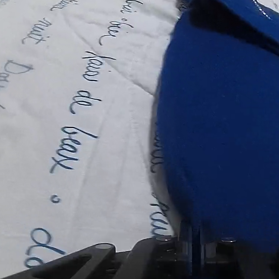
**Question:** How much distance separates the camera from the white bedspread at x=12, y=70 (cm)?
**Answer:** 20.1

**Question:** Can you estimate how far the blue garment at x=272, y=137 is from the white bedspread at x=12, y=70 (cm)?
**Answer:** 22.1

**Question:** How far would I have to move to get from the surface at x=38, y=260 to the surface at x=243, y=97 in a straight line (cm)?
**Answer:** 20.7

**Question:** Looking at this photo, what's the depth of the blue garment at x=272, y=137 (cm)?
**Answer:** 21.6

